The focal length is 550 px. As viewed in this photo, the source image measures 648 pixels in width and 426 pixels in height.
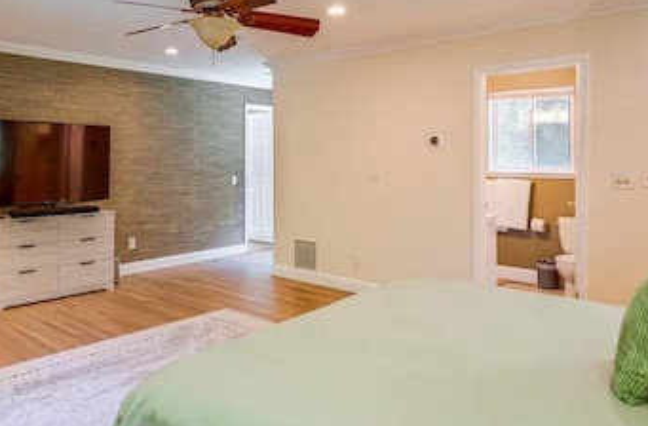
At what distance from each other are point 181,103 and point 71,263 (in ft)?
7.73

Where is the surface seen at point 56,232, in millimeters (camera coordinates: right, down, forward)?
(-2404, 178, 4677)

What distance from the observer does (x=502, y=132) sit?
6410mm

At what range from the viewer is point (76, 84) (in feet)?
17.1

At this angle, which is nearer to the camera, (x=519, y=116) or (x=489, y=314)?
(x=489, y=314)

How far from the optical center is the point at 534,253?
609 cm

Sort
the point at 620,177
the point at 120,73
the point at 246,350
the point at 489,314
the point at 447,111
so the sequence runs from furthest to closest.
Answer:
the point at 120,73 → the point at 447,111 → the point at 620,177 → the point at 489,314 → the point at 246,350

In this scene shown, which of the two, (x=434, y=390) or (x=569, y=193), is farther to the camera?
(x=569, y=193)

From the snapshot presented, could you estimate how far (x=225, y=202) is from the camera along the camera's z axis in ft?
22.9

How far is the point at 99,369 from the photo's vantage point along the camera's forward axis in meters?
3.19

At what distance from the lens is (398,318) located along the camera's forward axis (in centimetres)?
226

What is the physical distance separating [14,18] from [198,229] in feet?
11.1

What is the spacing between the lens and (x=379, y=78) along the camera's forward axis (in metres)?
5.10

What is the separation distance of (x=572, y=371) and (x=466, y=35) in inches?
134

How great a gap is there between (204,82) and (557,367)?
558 cm

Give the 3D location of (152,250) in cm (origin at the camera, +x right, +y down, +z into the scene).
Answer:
(-197, 42, 612)

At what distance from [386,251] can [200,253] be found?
2578 millimetres

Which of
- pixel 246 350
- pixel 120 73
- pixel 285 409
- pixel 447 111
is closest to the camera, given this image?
pixel 285 409

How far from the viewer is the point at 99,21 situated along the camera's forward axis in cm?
395

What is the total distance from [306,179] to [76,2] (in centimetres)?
287

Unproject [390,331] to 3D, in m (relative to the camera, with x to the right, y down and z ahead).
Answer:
(0.23, 0.43, 2.10)

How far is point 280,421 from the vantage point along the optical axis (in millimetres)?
1405

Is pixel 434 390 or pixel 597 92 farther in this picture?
pixel 597 92
